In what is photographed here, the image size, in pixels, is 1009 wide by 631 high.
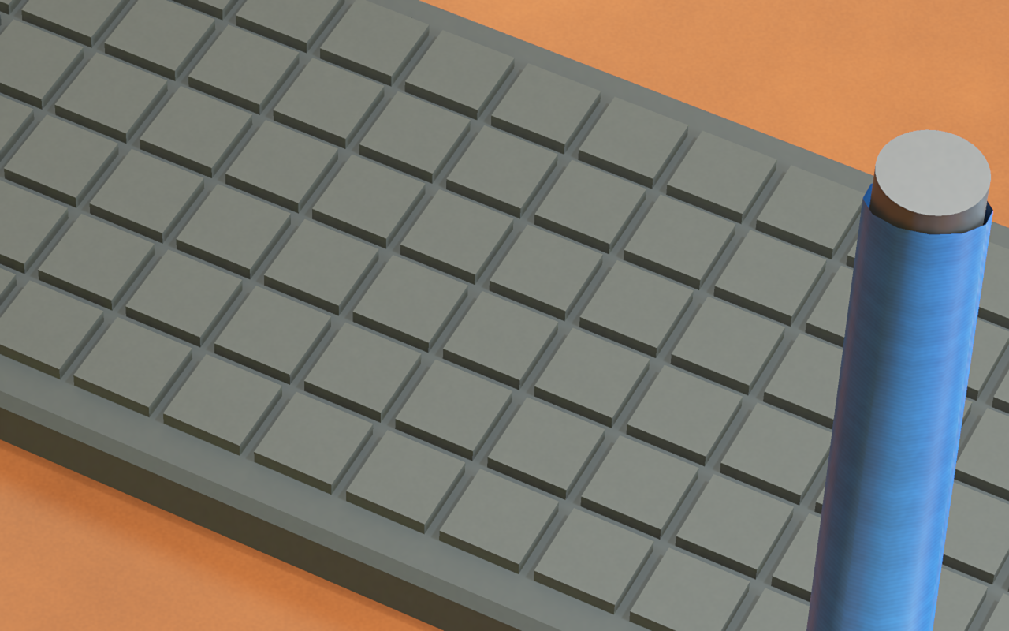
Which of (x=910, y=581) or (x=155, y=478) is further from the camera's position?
(x=155, y=478)

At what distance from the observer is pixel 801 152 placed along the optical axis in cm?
82.5

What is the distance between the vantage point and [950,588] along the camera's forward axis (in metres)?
0.754

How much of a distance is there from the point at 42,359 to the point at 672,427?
11.7 cm

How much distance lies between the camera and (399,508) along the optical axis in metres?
0.762

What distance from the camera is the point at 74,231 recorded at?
0.803 m

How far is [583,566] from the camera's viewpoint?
755mm

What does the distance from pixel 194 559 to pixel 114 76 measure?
10.8 centimetres

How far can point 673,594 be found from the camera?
0.751 meters

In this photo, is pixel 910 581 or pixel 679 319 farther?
pixel 679 319

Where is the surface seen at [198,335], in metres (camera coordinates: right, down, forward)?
(-0.057, 0.004, 0.787)

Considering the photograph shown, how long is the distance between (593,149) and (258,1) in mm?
77

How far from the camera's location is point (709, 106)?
852 millimetres

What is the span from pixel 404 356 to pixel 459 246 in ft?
0.096

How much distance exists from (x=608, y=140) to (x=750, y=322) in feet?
0.173

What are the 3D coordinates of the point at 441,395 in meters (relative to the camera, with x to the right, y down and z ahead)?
(-0.012, 0.015, 0.779)

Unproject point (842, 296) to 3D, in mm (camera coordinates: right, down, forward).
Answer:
(64, -4, 798)

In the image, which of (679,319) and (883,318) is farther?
(679,319)

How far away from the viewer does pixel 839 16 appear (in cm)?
86.9

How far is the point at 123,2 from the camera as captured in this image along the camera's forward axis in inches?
33.23

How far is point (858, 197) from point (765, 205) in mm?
18
